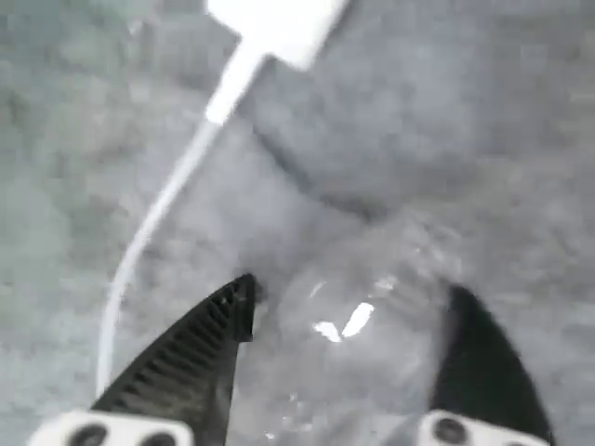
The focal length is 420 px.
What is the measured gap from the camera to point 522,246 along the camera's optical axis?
0.400 ft

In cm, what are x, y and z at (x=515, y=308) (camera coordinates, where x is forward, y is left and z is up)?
(13.0, -6.5, -2.6)

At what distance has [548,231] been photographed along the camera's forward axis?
118 millimetres

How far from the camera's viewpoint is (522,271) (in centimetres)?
12.5

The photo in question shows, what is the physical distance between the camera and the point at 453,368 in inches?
3.68

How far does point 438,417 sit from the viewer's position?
3.05 inches

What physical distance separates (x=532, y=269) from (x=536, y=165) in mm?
31

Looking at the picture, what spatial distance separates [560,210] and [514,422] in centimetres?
6.4

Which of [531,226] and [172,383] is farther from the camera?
[531,226]

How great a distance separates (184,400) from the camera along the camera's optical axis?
8.2cm

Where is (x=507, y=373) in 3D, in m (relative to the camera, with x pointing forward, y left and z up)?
(0.089, -0.043, -0.032)

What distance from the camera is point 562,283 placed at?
123mm

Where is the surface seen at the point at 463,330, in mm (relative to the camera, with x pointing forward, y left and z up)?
(107, -40, -27)

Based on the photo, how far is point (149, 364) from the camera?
0.293ft

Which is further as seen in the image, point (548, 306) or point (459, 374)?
point (548, 306)

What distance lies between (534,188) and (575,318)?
0.143 feet

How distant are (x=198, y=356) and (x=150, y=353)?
0.010 m

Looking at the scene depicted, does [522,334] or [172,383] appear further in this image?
[522,334]

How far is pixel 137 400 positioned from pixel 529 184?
10.9 cm

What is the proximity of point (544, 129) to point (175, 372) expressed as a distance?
0.107 meters

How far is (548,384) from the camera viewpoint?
137 millimetres
